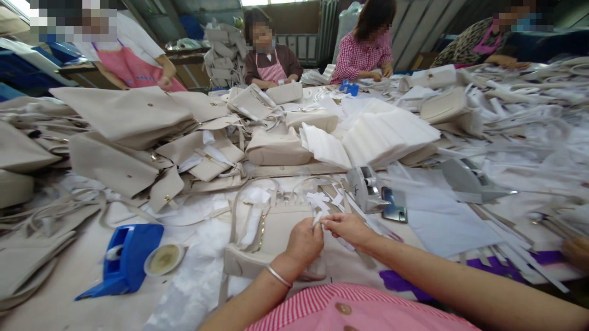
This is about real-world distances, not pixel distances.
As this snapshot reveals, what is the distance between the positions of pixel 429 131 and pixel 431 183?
27.7cm

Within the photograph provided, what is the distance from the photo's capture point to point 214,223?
1.644ft

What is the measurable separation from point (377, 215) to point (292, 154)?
0.427 meters

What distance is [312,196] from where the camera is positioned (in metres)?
0.556

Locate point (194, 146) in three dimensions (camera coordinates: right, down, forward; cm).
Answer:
(-40.2, -10.6, 59.1)

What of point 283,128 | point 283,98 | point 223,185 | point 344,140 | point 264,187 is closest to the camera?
point 223,185

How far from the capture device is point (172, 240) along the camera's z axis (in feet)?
1.600

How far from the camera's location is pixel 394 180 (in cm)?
59.0

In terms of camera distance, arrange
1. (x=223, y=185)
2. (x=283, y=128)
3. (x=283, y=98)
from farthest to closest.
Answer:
1. (x=283, y=98)
2. (x=283, y=128)
3. (x=223, y=185)

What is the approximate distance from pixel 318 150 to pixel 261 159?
24.4 cm

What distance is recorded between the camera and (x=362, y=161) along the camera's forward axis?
1.899ft

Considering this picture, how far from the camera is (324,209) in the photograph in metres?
0.513

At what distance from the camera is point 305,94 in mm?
1201

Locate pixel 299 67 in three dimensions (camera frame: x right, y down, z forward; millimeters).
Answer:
(66, -1130, 1230)

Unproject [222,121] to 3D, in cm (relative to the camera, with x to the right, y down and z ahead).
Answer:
(-29.5, -25.2, 60.9)

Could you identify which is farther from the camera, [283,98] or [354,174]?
[283,98]

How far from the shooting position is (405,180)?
592 millimetres

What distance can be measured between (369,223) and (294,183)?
322 mm

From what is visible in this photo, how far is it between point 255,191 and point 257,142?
0.847 ft

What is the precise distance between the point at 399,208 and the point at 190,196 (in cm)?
82.3

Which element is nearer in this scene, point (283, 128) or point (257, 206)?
point (257, 206)

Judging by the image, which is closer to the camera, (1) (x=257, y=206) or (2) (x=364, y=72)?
(1) (x=257, y=206)

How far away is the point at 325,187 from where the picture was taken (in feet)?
1.901
